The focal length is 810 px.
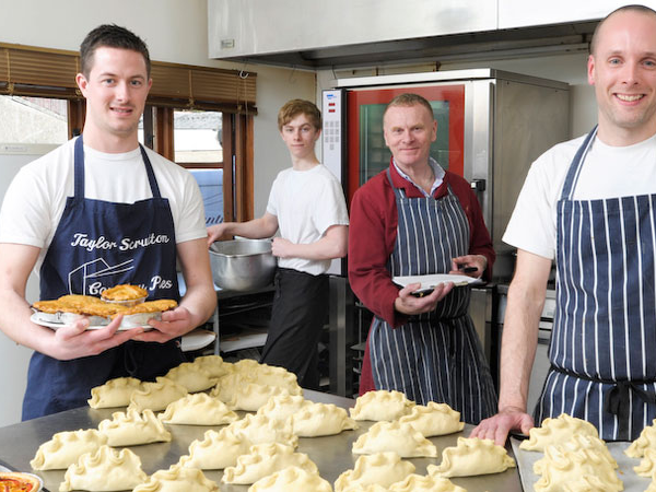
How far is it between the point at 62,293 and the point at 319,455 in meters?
0.76

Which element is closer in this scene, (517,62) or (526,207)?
(526,207)

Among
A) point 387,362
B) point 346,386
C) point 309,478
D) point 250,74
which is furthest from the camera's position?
point 250,74

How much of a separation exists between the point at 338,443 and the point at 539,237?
0.66 meters

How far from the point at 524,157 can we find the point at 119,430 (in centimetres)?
280

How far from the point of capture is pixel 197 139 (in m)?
4.96

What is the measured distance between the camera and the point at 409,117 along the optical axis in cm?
264

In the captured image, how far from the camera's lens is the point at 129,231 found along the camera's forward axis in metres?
1.93

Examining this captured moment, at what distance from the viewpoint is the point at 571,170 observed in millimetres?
1802

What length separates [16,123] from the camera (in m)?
4.14

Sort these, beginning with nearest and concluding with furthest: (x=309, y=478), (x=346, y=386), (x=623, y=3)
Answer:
1. (x=309, y=478)
2. (x=623, y=3)
3. (x=346, y=386)

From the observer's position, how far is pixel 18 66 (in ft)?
13.1

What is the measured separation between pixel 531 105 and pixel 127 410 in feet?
8.95

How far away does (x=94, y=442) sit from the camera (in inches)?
59.0

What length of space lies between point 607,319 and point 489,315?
1891mm

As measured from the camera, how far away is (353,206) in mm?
2762

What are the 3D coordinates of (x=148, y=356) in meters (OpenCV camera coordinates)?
(-0.44, 0.27, 2.00)

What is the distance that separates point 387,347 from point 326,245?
1094 millimetres

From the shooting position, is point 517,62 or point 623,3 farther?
point 517,62

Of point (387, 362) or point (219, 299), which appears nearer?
point (387, 362)

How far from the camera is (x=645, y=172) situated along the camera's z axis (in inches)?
68.0

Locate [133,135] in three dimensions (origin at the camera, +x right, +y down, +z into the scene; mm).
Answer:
(-470, -269, 1974)

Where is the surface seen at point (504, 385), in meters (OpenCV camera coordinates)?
(0.39, 0.31, 1.80)
